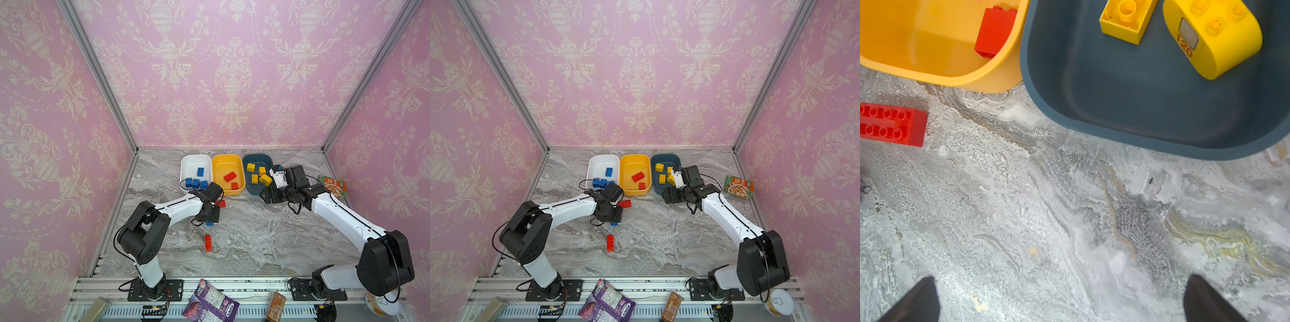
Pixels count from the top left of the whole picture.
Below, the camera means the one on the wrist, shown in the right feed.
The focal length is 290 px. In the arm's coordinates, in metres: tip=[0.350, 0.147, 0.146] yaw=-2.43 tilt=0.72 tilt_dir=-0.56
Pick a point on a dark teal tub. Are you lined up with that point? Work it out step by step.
Dark teal tub: at (1134, 102)
Where the gripper would land, going straight down: (1099, 237)
Error right in the image ≈ 0.031 m
Error up in the image ≈ 0.096 m
Image right, in the arm's axes = (cos(yaw), sin(yaw)) = (cos(-2.43), sin(-2.43)) = (-0.757, -0.653)
Image up, in the arm's axes = (-sin(yaw), cos(yaw)) = (0.653, -0.757)
Move = error right × image right + error up × image up = 0.031 × (-0.757, -0.653) + 0.096 × (0.653, -0.757) = (0.039, -0.093) m
Goal = tip + move = (0.350, 0.147) + (0.039, -0.093) = (0.389, 0.054) m
Distance to move = √(0.039² + (-0.093)²) = 0.101 m
Lined up (within 0.02 m)? 0.101 ≥ 0.02, so no
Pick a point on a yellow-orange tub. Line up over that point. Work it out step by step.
Yellow-orange tub: at (912, 12)
Where the gripper would land, going straight down: (1099, 237)
Error right in the image ≈ -0.177 m
Error up in the image ≈ 0.199 m
Image right, in the arm's axes = (cos(yaw), sin(yaw)) = (cos(-2.43), sin(-2.43)) = (-0.757, -0.653)
Image up, in the arm's axes = (-sin(yaw), cos(yaw)) = (0.653, -0.757)
Move = error right × image right + error up × image up = -0.177 × (-0.757, -0.653) + 0.199 × (0.653, -0.757) = (0.264, -0.035) m
Goal = tip + move = (0.350, 0.147) + (0.264, -0.035) = (0.614, 0.112) m
Distance to move = √(0.264² + (-0.035)²) = 0.266 m
Lined up before the move (within 0.02 m)? 0.266 ≥ 0.02, so no
